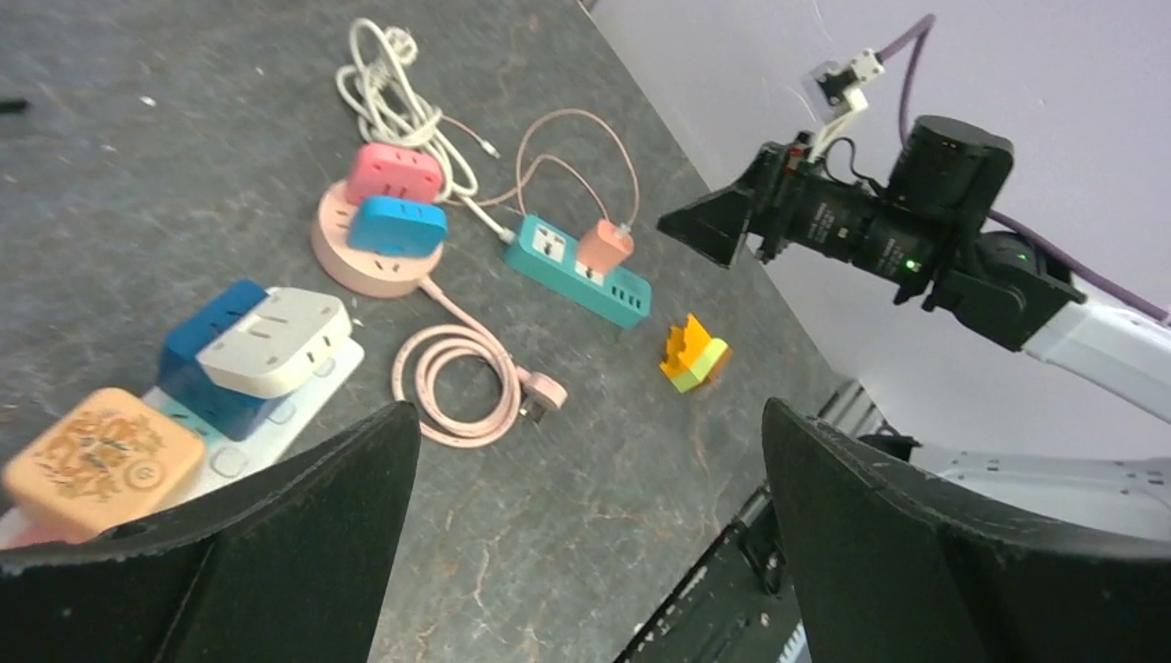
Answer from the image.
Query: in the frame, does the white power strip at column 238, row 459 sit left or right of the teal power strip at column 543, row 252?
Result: left
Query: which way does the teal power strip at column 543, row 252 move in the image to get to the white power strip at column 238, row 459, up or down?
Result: down
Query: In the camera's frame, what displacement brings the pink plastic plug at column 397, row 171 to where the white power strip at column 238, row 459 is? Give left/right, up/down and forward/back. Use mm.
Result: left: 60 / down: 197 / back: 104
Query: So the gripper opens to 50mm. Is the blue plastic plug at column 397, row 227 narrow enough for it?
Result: no
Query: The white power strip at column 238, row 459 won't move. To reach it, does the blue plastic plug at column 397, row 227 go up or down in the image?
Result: down
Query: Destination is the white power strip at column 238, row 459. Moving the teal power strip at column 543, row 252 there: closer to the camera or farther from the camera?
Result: closer
